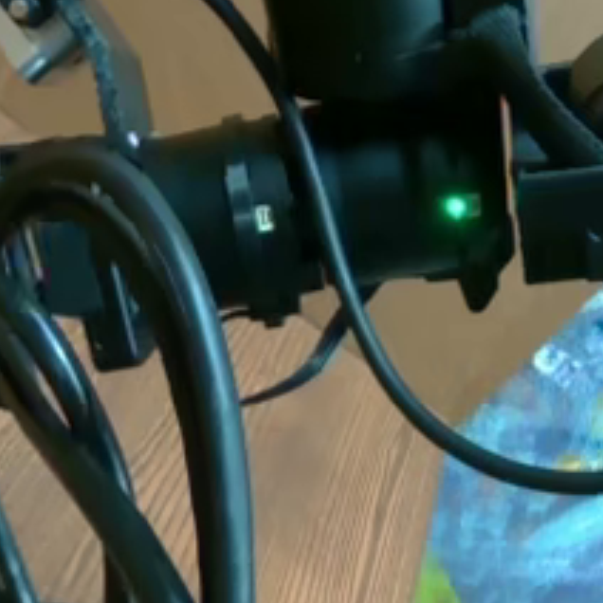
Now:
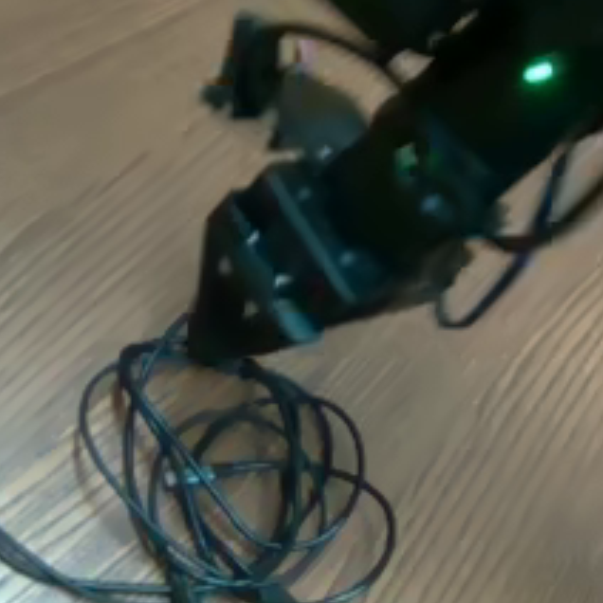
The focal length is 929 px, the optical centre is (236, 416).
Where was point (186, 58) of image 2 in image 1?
out of view
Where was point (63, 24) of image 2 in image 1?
out of view
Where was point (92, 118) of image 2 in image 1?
out of view
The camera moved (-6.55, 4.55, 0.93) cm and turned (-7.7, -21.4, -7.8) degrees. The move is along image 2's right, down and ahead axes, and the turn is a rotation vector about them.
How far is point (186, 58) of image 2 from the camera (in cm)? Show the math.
Match in image 1: out of view, so can't triangulate
Depth by eye ≈ 69.7 cm
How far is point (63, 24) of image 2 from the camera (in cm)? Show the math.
Match in image 1: out of view, so can't triangulate
Depth by eye ≈ 67.9 cm
